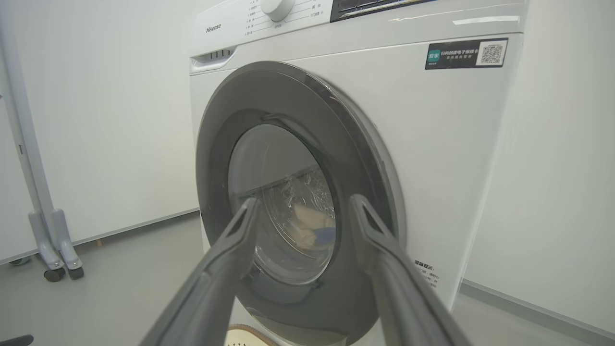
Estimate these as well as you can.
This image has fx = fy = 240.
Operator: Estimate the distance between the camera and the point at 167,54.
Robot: about 43.2 inches
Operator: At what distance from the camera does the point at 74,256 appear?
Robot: about 35.7 inches
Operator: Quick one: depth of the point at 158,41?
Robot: about 41.7 inches
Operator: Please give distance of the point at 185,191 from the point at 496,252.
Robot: about 57.8 inches
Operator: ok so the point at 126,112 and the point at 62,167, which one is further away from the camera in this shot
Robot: the point at 126,112
